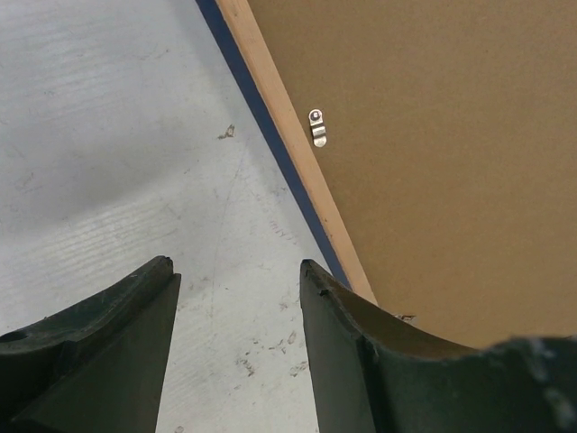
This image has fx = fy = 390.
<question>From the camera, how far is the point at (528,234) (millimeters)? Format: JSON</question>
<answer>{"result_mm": 340}</answer>
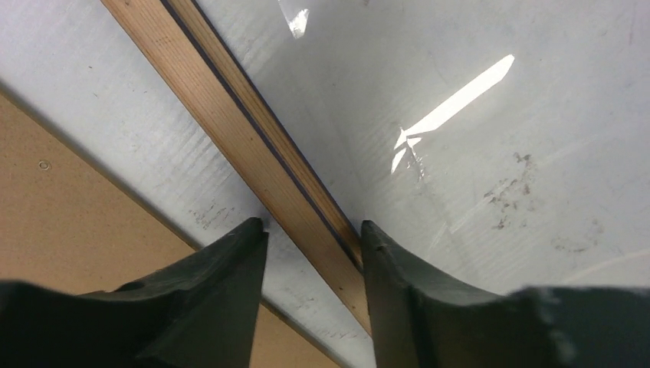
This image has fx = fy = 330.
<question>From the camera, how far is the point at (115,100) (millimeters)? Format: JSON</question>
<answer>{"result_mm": 127}</answer>
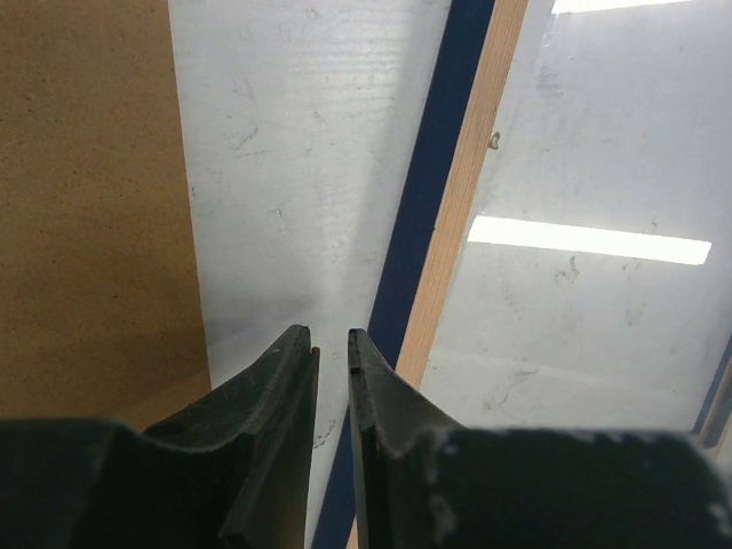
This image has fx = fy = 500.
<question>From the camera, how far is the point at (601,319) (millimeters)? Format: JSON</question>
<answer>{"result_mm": 293}</answer>
